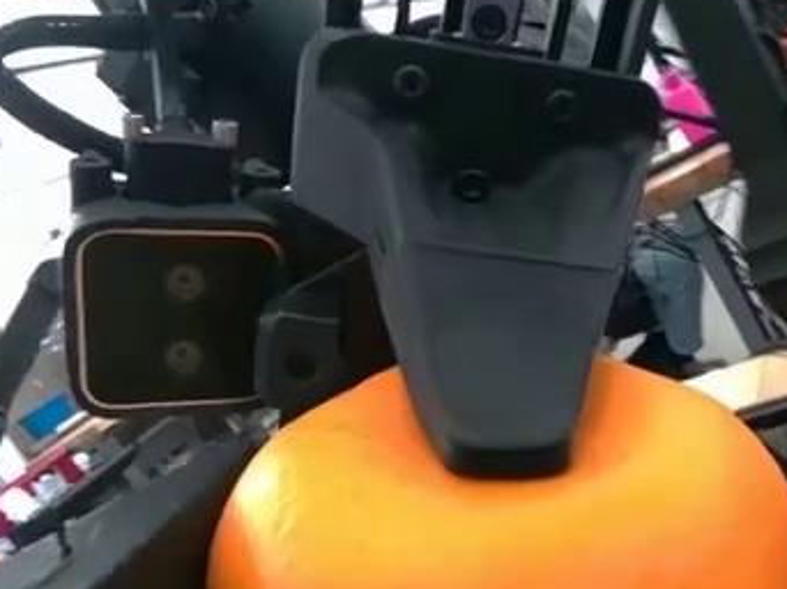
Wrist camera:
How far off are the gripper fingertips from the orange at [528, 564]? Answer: 38 mm
